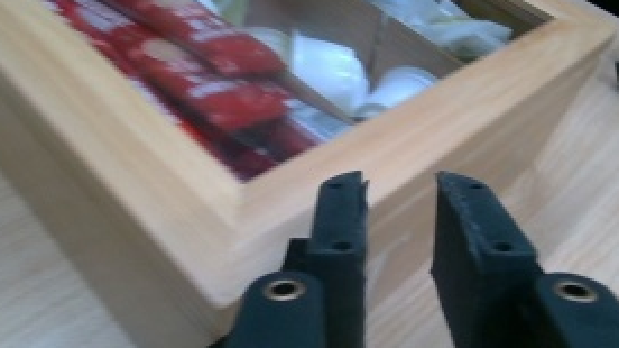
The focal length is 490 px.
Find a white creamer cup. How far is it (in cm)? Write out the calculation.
Position in the image: (407, 79)
Endpoints: (359, 104), (426, 71)
Apparent size = √((426 − 359)² + (104 − 71)²) = 75 px
True size ≈ 3.3 cm
Distance = focal length × true size / apparent size = 490 × 3.3 / 75 = 21.6 cm
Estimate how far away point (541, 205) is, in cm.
27.0
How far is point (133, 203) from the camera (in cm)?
10.5
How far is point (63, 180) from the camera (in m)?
0.135
